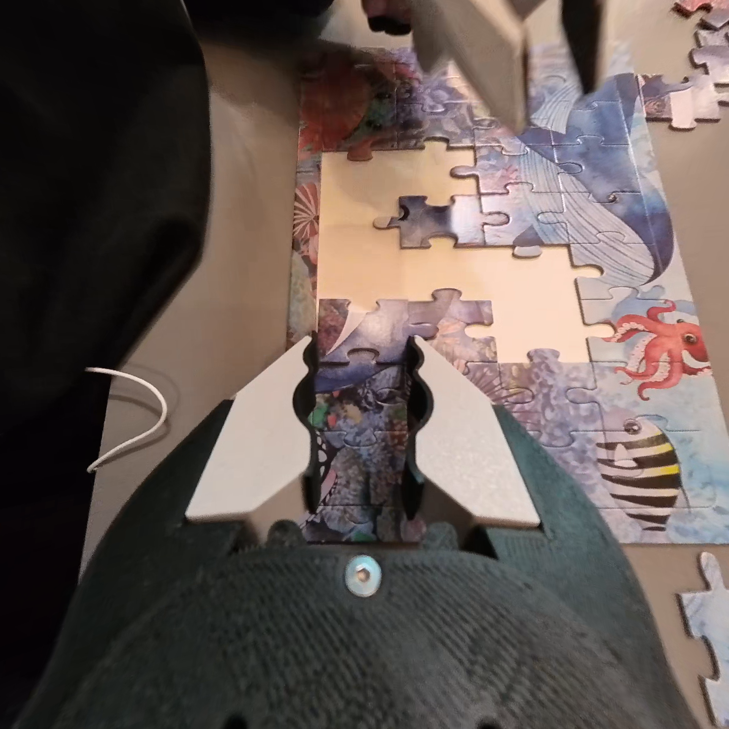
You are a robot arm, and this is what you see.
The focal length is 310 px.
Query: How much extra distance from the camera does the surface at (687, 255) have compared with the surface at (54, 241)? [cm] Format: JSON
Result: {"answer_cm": 3.9}
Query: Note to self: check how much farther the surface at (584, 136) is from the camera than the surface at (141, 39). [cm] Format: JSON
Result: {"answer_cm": 3.4}
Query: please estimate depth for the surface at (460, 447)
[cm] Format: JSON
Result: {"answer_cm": 7.8}
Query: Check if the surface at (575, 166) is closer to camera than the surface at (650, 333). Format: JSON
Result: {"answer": false}
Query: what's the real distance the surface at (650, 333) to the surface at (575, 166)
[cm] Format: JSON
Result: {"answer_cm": 10.8}
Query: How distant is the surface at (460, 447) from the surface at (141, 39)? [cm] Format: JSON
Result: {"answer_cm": 24.4}
